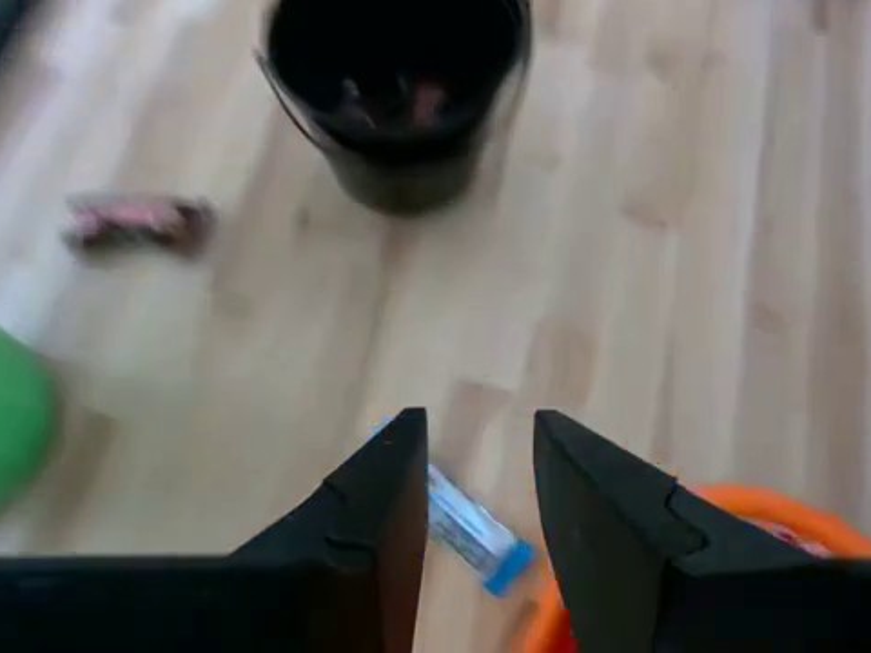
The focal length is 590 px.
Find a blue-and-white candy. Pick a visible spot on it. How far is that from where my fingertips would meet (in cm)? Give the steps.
Where the fingertips would meet: at (484, 434), depth ~ 11.0 cm
Blue-and-white candy: at (465, 528), depth ~ 33.6 cm
Ahead = object depth - fingertip depth = 33.6 - 11.0 = 22.6 cm
Right of the fingertips ~ 1.0 cm
Down from the fingertips ~ 9.3 cm
Straight-line distance = sqrt(ahead**2 + right**2 + down**2) = sqrt(22.6**2 + 1.0**2 + 9.3**2) = 24.5 cm
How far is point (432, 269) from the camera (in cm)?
40.0
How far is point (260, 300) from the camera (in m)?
0.396
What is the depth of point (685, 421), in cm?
36.5
